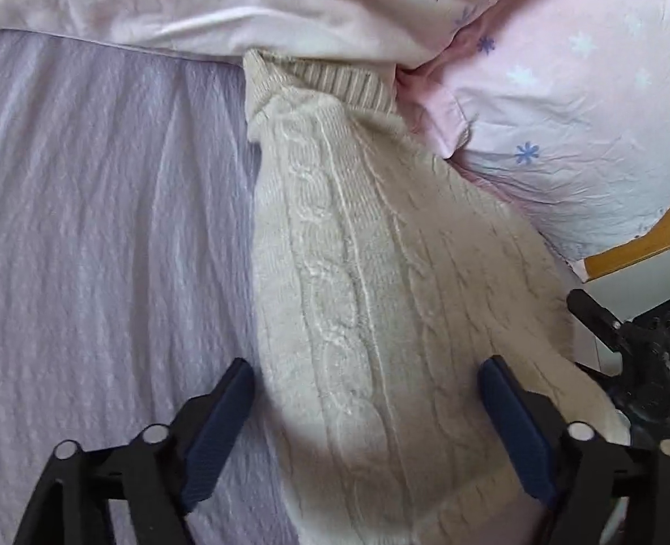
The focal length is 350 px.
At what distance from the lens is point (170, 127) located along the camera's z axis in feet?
0.423

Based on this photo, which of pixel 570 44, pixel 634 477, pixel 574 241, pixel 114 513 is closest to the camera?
pixel 634 477

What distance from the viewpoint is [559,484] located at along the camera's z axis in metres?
0.056

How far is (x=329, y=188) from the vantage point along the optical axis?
0.125 m

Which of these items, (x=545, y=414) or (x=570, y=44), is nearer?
(x=545, y=414)

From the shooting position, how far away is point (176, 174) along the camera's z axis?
0.126 meters

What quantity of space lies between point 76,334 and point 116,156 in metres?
0.067

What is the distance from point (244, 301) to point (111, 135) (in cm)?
8.7

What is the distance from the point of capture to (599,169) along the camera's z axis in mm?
246

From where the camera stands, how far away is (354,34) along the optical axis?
5.90 inches

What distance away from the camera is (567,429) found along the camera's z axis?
0.222 feet

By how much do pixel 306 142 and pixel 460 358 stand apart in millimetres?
101

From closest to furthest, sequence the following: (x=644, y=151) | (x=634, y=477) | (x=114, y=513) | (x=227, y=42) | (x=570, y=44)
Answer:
(x=634, y=477) < (x=114, y=513) < (x=227, y=42) < (x=570, y=44) < (x=644, y=151)

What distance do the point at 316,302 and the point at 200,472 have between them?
2.43 inches

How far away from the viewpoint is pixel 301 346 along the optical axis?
108 millimetres

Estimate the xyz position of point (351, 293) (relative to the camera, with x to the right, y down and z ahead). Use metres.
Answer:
(0.005, 0.007, 0.110)

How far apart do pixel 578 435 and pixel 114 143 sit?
0.179m

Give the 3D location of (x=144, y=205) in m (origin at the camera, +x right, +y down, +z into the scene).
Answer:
(-0.071, -0.025, 0.114)

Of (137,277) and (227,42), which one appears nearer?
(137,277)

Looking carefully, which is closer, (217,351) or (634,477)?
(634,477)

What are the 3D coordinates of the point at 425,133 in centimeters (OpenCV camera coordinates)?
(6.5, -10.4, 24.0)

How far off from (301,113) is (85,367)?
0.413 feet

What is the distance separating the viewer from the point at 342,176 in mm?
128
